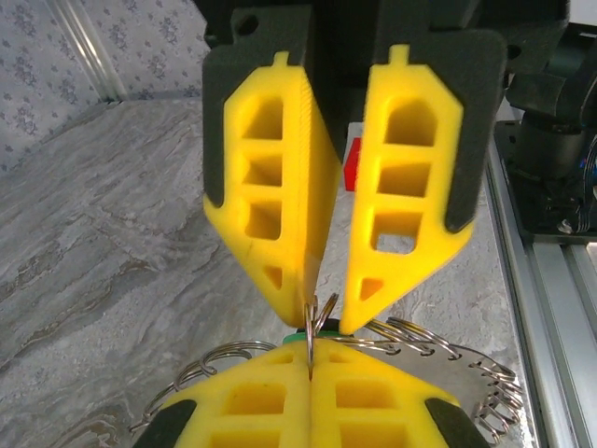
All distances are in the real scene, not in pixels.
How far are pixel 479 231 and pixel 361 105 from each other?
0.264 meters

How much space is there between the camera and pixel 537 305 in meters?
0.283

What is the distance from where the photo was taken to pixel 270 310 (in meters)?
0.317

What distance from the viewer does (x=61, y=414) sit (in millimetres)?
278

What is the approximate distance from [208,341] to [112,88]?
72.0 centimetres

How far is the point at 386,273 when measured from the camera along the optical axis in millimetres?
82

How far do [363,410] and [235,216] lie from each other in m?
0.052

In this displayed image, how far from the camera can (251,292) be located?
13.13 inches

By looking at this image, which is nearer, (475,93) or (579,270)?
(475,93)

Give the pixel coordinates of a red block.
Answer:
[353, 163]

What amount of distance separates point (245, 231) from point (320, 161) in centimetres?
2.9

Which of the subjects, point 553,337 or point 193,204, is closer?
point 553,337

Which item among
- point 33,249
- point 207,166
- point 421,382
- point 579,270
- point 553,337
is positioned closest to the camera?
point 421,382

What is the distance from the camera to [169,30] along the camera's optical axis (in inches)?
27.10

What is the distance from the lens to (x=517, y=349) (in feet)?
0.851

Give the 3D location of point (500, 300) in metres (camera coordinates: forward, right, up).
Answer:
(0.289, 0.157, -0.060)

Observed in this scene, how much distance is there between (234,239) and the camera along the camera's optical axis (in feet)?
0.299

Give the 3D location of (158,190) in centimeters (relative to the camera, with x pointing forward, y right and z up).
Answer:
(47.5, -18.9, 4.4)
